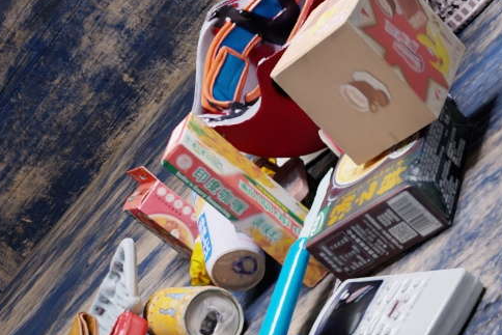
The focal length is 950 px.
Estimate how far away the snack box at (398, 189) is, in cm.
68.5
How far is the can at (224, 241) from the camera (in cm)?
88.5
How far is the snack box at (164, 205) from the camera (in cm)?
114.3
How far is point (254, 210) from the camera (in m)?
0.746
